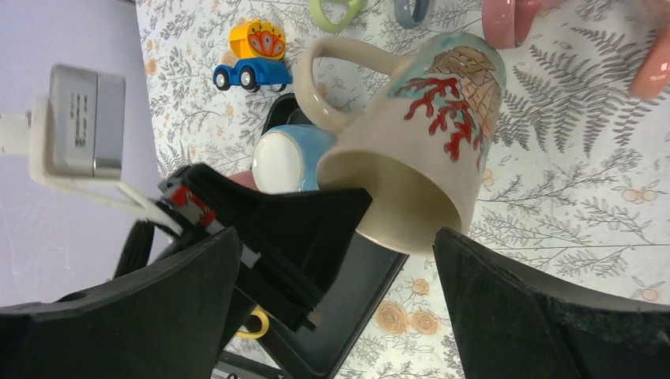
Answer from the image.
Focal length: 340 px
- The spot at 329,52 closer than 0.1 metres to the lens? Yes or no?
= No.
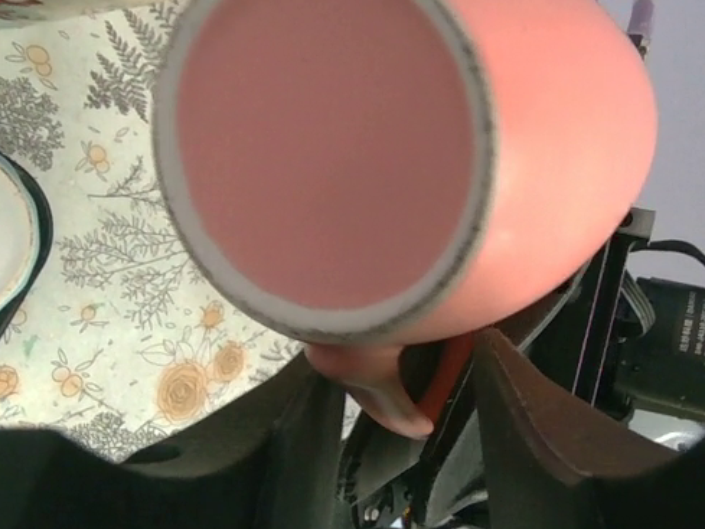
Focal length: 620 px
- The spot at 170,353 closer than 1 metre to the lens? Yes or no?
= Yes.
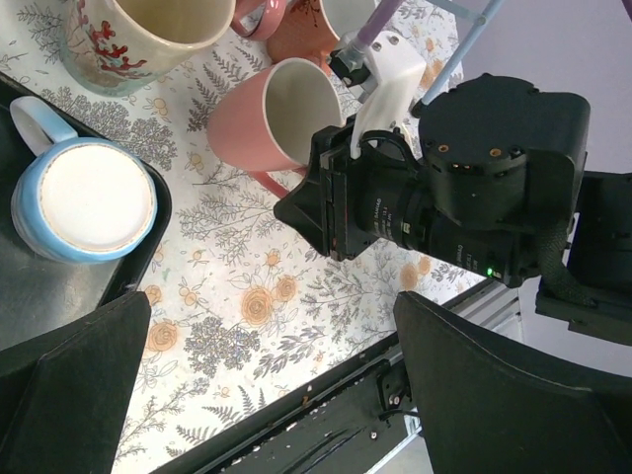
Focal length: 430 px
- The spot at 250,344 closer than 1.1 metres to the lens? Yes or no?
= Yes.
